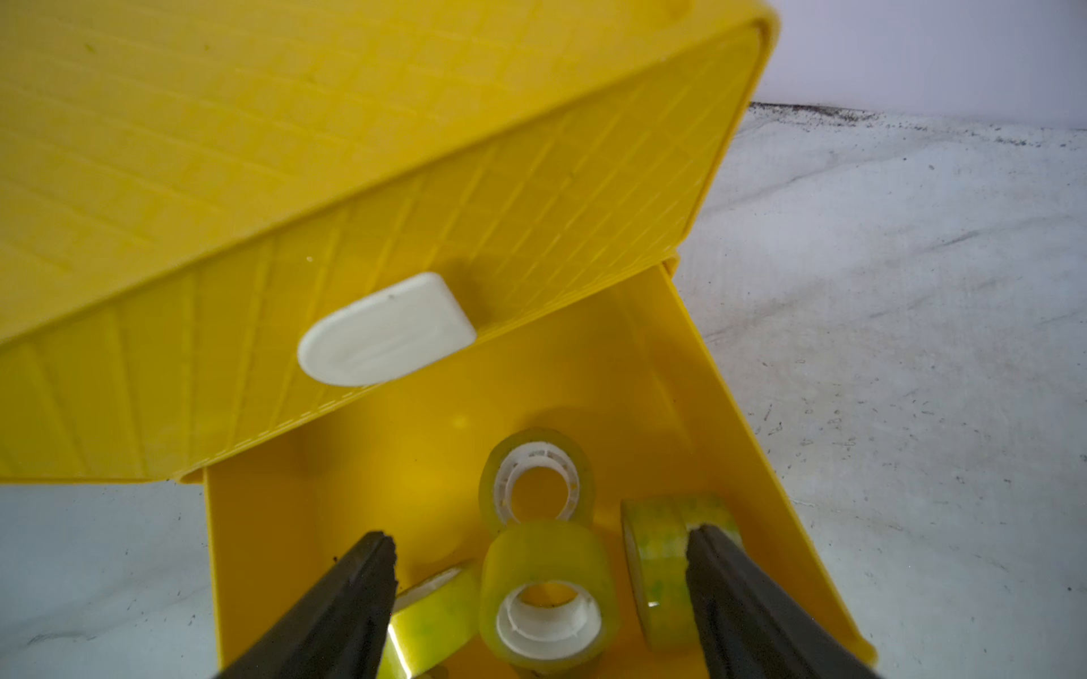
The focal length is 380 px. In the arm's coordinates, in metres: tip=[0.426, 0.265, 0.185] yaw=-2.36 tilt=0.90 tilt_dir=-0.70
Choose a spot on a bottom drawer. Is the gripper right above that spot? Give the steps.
Bottom drawer: pixel (606, 371)
Spot straight below the gripper: (551, 540)
Gap right in the picture ~ 0.025 m
Gap up in the picture ~ 0.069 m
Picture right, in the arm's axes = (cos(yaw), sin(yaw)) = (cos(-2.36), sin(-2.36)) = (-0.710, -0.704)
Picture up, in the arm's axes = (-sin(yaw), cos(yaw)) = (0.704, -0.710)
Move = gap right * picture right + gap up * picture up = 0.025 * (-0.710, -0.704) + 0.069 * (0.704, -0.710) = (0.031, -0.067) m
New position = tip + move = (0.426, 0.265) + (0.031, -0.067) = (0.457, 0.198) m
Distance to move = sqrt(0.031**2 + (-0.067)**2) = 0.074 m
Lined up (within 0.02 m)? 0.074 >= 0.02, so no
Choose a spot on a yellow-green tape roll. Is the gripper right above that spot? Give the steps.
Yellow-green tape roll: pixel (658, 519)
Spot straight below the gripper: (551, 540)
Gap right in the picture ~ 0.039 m
Gap up in the picture ~ 0.007 m
Picture right, in the arm's axes = (cos(yaw), sin(yaw)) = (cos(-2.36), sin(-2.36)) = (-0.710, -0.704)
Picture up, in the arm's axes = (-sin(yaw), cos(yaw)) = (0.704, -0.710)
Move = gap right * picture right + gap up * picture up = 0.039 * (-0.710, -0.704) + 0.007 * (0.704, -0.710) = (-0.023, -0.032) m
New position = tip + move = (0.426, 0.265) + (-0.023, -0.032) = (0.403, 0.233) m
Distance to move = sqrt((-0.023)**2 + (-0.032)**2) = 0.039 m
Lined up (within 0.02 m)? 0.039 >= 0.02, so no
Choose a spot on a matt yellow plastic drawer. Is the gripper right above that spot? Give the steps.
Matt yellow plastic drawer: pixel (255, 159)
Spot straight below the gripper: (551, 540)
Gap right in the picture ~ -0.047 m
Gap up in the picture ~ 0.062 m
Picture right, in the arm's axes = (cos(yaw), sin(yaw)) = (cos(-2.36), sin(-2.36)) = (-0.710, -0.704)
Picture up, in the arm's axes = (-sin(yaw), cos(yaw)) = (0.704, -0.710)
Move = gap right * picture right + gap up * picture up = -0.047 * (-0.710, -0.704) + 0.062 * (0.704, -0.710) = (0.077, -0.011) m
New position = tip + move = (0.426, 0.265) + (0.077, -0.011) = (0.503, 0.254) m
Distance to move = sqrt(0.077**2 + (-0.011)**2) = 0.078 m
Lined up (within 0.02 m)? 0.078 >= 0.02, so no
